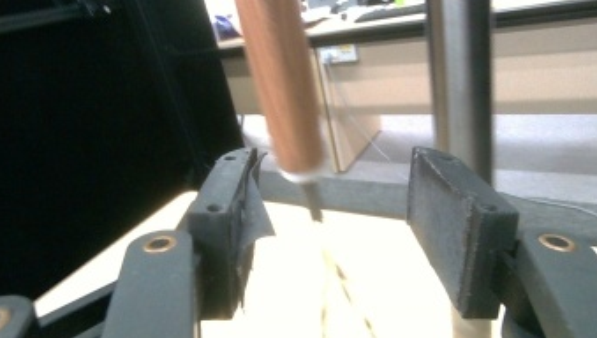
Prompt: As seen in the photo, which lies farther from the camera: the surface at column 203, row 50 or the pole at pixel column 456, row 53?
Response: The surface at column 203, row 50

Prompt: As seen in the photo, which lies farther from the camera: the surface at column 339, row 117 or the surface at column 580, row 74?
Response: The surface at column 339, row 117

Prompt: As seen in the photo, which lies farther from the camera: the surface at column 199, row 39 or the surface at column 367, row 94?
Response: The surface at column 367, row 94

Prompt: Tell me the distance from the viewpoint to the surface at column 71, row 194. Report lengths in metres.
Response: 1.37 m

Prompt: Estimate depth: the surface at column 73, row 245. Report lengths in metres.
Response: 1.40 m

Prompt: Can you estimate how far the pole at pixel column 456, row 53 is from the surface at column 580, row 74 in metres?
Response: 1.78 m

Prompt: How far off is the surface at column 199, row 39 from the surface at column 73, row 245 in metres?
Response: 0.92 m

Prompt: Please estimate how far the surface at column 339, row 117 lies from the surface at column 71, row 194. Report lengths in metres.
Response: 1.32 m

